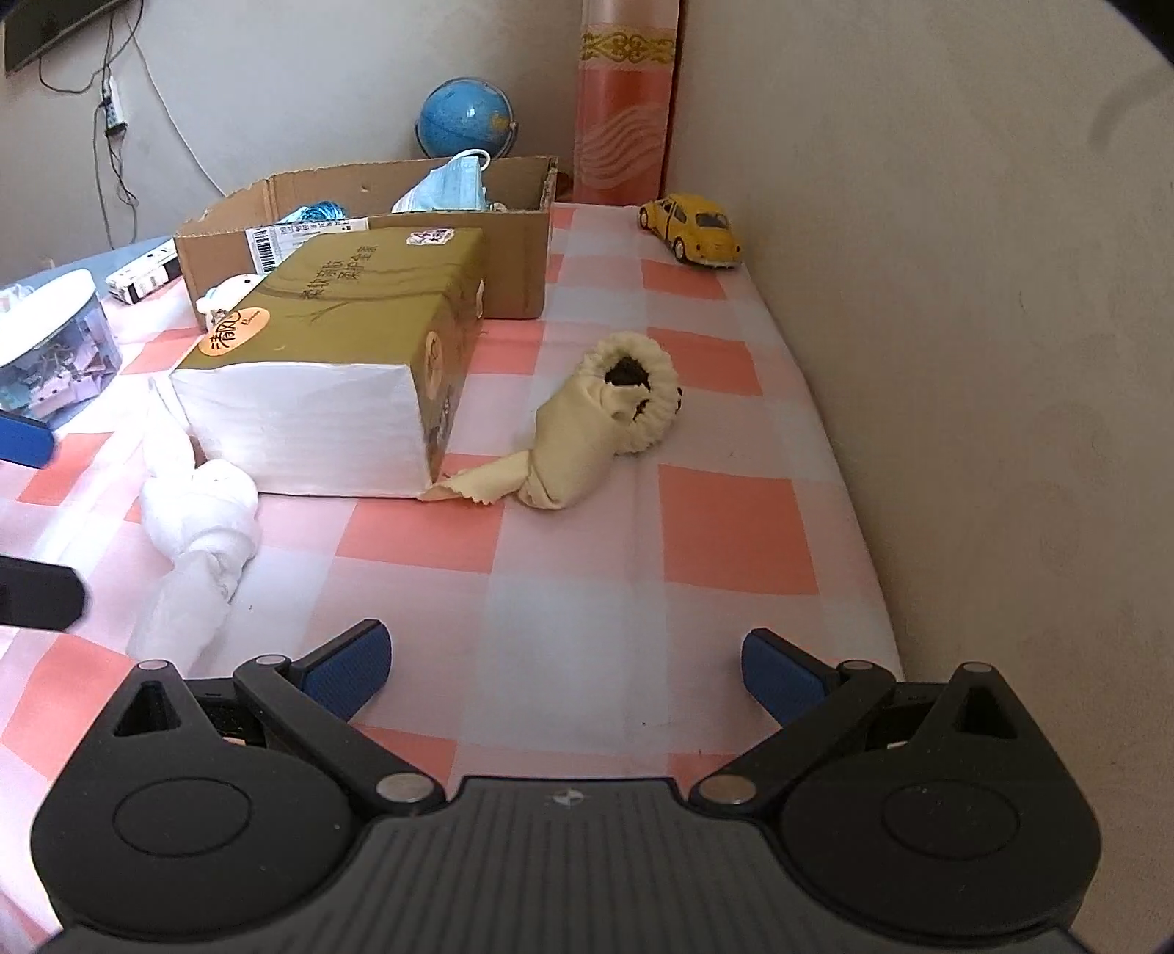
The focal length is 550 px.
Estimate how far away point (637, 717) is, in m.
0.14
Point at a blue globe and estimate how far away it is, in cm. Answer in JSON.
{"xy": [466, 117], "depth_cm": 86.6}
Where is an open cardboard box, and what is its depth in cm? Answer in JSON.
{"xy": [519, 263], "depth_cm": 26.4}
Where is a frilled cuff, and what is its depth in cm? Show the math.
Location: (596, 425)
Edges: (534, 413), (597, 485)
Apparent span = sqrt((597 - 534)^2 + (485 - 413)^2) = 96 px
Actual span: about 3.3 cm
Depth = focal length * actual span / apparent span = 550 * 3.3 / 96 = 18.9 cm
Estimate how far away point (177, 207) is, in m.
1.10
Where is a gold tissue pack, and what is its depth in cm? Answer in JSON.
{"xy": [343, 352], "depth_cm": 15.7}
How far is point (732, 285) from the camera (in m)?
0.35
